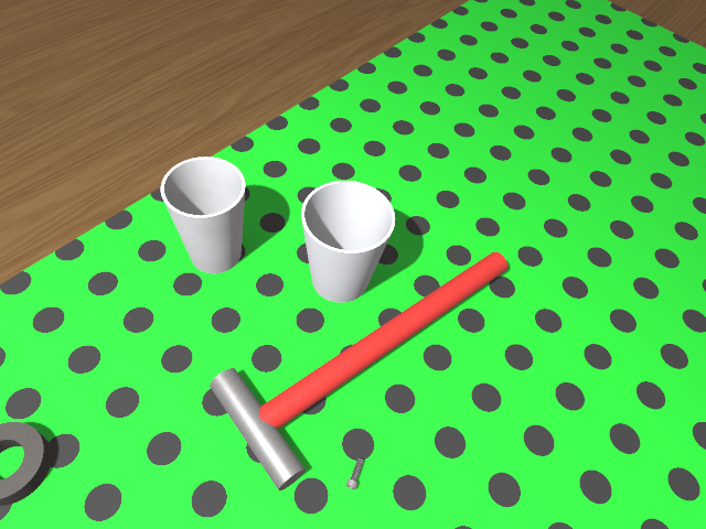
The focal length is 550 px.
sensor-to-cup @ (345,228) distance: 570 mm
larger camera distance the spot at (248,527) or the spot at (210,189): The spot at (210,189)
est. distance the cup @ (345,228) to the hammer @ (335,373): 153 mm
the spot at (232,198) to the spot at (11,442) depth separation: 102 mm
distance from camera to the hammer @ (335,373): 500 mm
